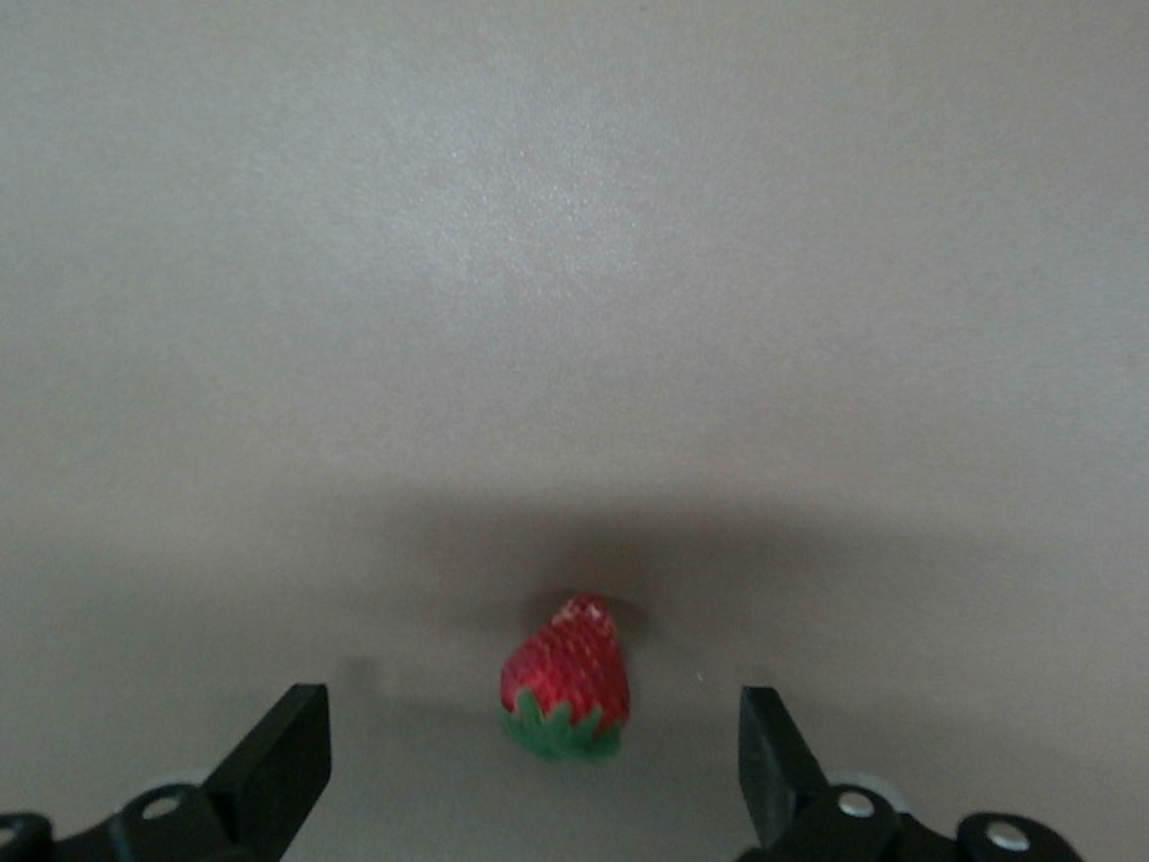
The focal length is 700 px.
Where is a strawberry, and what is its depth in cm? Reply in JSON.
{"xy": [564, 681], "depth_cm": 15.1}
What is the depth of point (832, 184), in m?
0.161
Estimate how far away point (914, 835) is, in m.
0.102
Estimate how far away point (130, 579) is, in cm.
17.3
